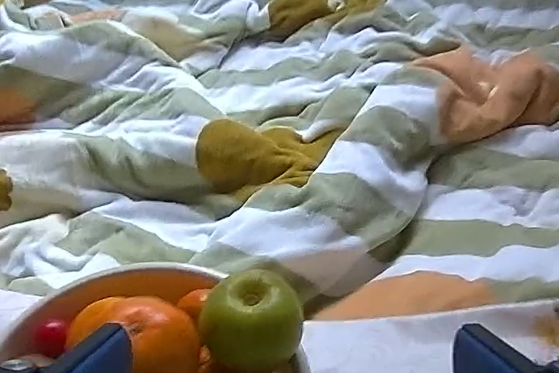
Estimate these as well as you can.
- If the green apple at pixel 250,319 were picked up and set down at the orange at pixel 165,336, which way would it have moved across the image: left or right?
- left
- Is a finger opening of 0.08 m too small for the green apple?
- no
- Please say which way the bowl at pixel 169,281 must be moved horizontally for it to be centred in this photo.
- right
